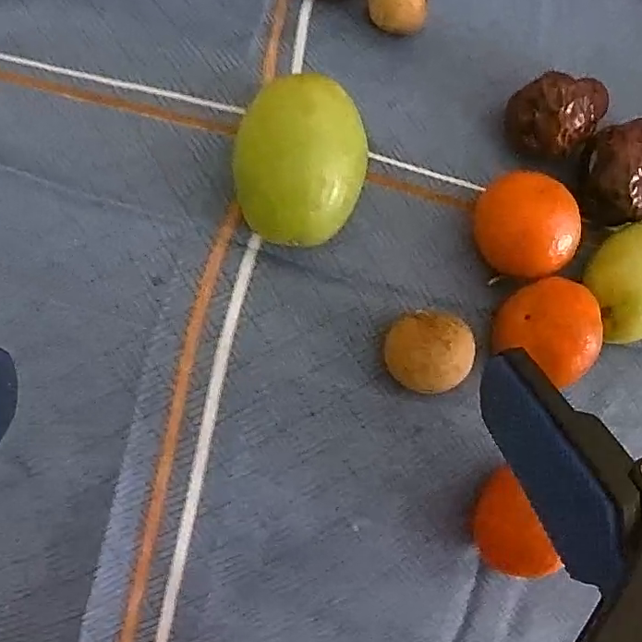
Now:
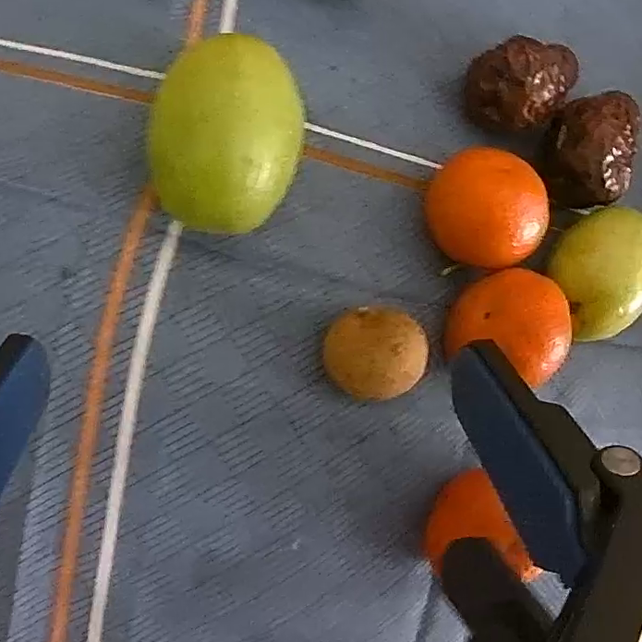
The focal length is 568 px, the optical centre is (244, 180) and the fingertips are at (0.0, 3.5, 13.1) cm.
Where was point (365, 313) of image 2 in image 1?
[420, 315]
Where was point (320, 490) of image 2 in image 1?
[379, 477]
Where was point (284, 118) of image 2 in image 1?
[350, 148]
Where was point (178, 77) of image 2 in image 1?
[258, 111]
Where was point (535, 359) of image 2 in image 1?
[570, 355]
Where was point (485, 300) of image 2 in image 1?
[525, 305]
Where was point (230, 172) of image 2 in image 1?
[305, 193]
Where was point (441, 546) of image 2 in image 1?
[486, 534]
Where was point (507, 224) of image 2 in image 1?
[544, 237]
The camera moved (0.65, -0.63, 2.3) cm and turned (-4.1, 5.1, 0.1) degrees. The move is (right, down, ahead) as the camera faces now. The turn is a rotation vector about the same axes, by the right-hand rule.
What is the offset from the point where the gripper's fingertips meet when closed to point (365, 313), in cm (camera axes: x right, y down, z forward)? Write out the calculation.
In image 1: (420, 315)
Lens distortion: small
Without the rotation = (420, 315) rotated by (4.1, -5.1, -0.1) degrees = (364, 270)
Shift in y = 270 − 313 = -43 px
Pixels from centre = 270 − 180 = 90 px
Depth = (focal length × move down − pixels from centre × move ahead) ÷ shift = (568 × (-0.63) − 90 × 2.3) ÷ (-43) = (-357.84 − 207) ÷ (-43) = -564.84 ÷ (-43) = 13.1 cm
Right of the camera ≈ 2.9 cm
Down from the camera ≈ 3.2 cm
From the fingertips = (right, down, depth) − fingertips = (2.9, 3.2, 13.1) − (0.0, 3.5, 13.1) = (2.9, -0.3, 0.0) cm
Between the fingers? maybe
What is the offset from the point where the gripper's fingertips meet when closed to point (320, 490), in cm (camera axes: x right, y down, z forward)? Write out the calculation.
In image 1: (379, 477)
Lens distortion: noticeable, but triangulation still works here
Without the rotation = (379, 477) rotated by (4.1, -5.1, -0.1) degrees = (323, 422)
Shift in y = 422 − 490 = -68 px
Pixels from centre = 422 − 180 = 242 px
Depth = (focal length × move down − pixels from centre × move ahead) ÷ shift = (568 × (-0.63) − 242 × 2.3) ÷ (-68) = (-357.84 − 556.6) ÷ (-68) = -914.44 ÷ (-68) = 13.4 cm
Right of the camera ≈ 2.0 cm
Down from the camera ≈ 8.2 cm
From the fingertips = (right, down, depth) − fingertips = (2.0, 8.2, 13.4) − (0.0, 3.5, 13.1) = (2.0, 4.7, 0.3) cm
Between the fingers? no
